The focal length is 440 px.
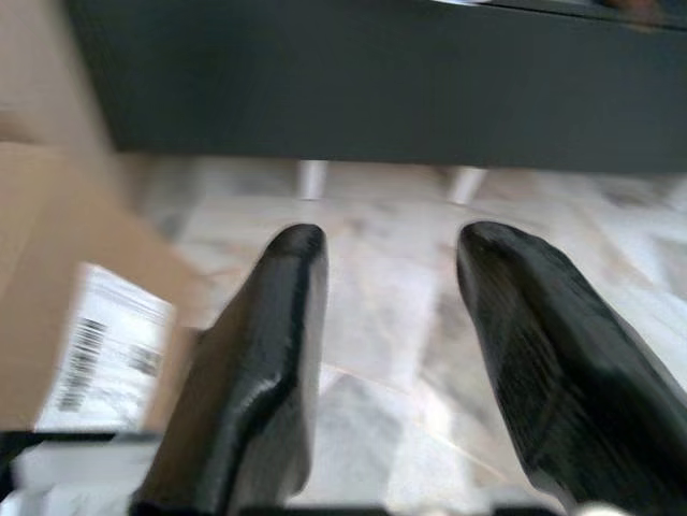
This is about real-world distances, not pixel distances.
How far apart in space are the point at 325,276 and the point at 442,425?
77.2cm

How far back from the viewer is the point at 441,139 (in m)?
0.810

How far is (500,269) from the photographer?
0.244 ft

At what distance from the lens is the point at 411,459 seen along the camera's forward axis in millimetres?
732

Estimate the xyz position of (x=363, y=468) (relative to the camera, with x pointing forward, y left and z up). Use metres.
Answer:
(0.714, -0.033, -0.358)

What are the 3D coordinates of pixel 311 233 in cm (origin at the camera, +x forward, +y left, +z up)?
(8.6, 0.6, 0.3)

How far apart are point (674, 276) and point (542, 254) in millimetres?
1256

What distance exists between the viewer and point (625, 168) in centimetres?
90.3

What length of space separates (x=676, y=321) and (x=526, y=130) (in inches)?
23.22

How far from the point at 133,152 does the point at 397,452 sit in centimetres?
70.4

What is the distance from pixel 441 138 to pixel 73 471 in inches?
29.03

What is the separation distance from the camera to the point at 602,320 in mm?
61

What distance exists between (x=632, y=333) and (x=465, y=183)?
3.350 feet

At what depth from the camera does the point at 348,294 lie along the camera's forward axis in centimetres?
90.4

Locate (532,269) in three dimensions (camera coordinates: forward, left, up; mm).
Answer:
(70, -30, -3)

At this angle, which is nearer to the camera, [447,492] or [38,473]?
[38,473]

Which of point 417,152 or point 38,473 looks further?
point 417,152

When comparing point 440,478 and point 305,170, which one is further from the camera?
point 305,170

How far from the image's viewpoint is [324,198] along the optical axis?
103.9 cm

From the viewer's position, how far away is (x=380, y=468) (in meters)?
0.717

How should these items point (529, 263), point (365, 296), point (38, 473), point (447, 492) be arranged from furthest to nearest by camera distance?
point (365, 296)
point (447, 492)
point (38, 473)
point (529, 263)

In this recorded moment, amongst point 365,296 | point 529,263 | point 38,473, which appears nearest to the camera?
point 529,263

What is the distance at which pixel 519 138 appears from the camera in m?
0.819
